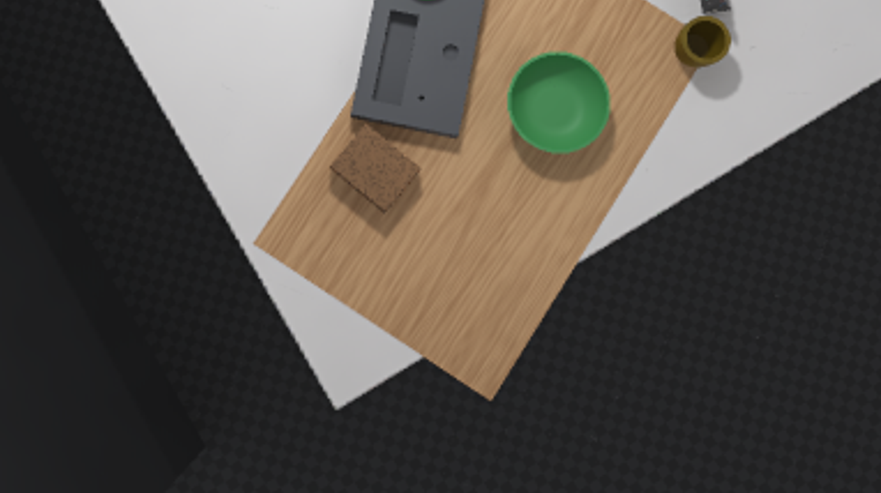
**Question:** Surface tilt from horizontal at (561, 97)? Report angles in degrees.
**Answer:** 1

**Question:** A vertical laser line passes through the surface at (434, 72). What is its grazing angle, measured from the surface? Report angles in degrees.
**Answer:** 89

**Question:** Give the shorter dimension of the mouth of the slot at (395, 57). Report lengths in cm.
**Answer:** 2.8

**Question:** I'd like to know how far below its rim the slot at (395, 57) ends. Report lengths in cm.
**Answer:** 1.4

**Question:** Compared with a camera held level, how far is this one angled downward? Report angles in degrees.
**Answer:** 85

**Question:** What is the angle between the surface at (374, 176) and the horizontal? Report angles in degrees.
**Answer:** 0

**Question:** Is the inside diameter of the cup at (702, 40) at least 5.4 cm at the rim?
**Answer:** no

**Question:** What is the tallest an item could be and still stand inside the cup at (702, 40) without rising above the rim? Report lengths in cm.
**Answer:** 3.5

